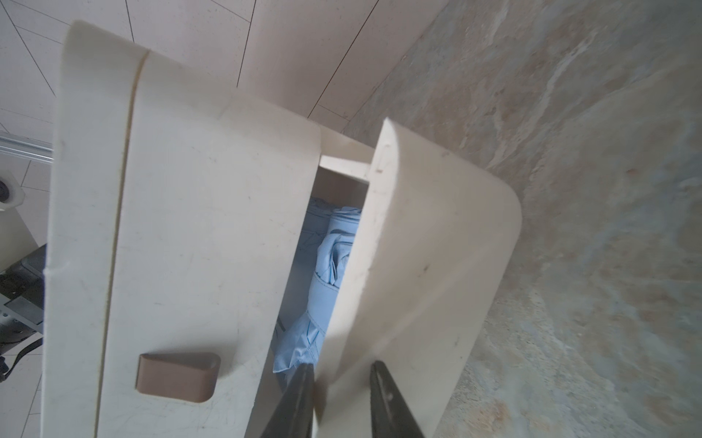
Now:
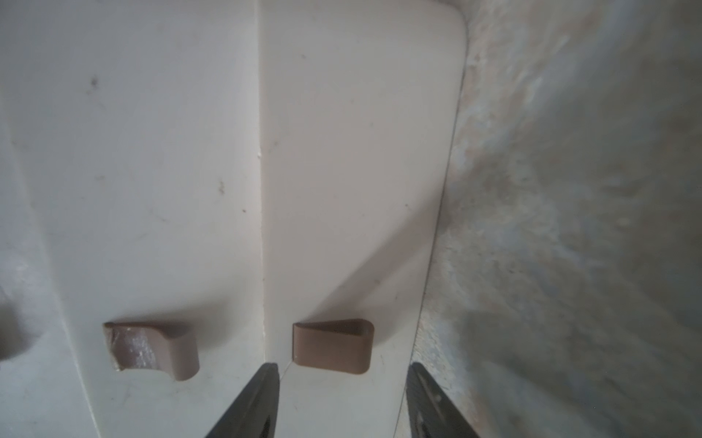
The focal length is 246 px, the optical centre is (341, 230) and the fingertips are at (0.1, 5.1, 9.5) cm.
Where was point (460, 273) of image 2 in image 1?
[493, 336]
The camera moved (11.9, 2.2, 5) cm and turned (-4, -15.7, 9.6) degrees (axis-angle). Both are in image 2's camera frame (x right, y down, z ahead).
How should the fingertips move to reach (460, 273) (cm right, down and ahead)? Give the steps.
Same point in image 1: (493, 336)
Lens distortion: small
Corrected for the turn = (493, 336) rotated by (4, 15.7, -9.6) degrees = (622, 302)
Disparity in x = 622 − 460 = 162 px
Pixels from centre = 622 − 341 = 281 px
Depth = (focal length × move right − pixels from centre × move ahead) / disparity = (246 × 11.9 − 281 × 5) / 162 = (2927.4 − 1405) / 162 = 1522.4 / 162 = 9.4 cm
Right of the camera ≈ 4.6 cm
Down from the camera ≈ 1.5 cm
From the fingertips = (right, down, depth) − fingertips = (4.6, 1.5, 9.4) − (0.1, 5.1, 9.5) = (4.5, -3.6, -0.1) cm
If I closed now, would that point be between the fingertips? no
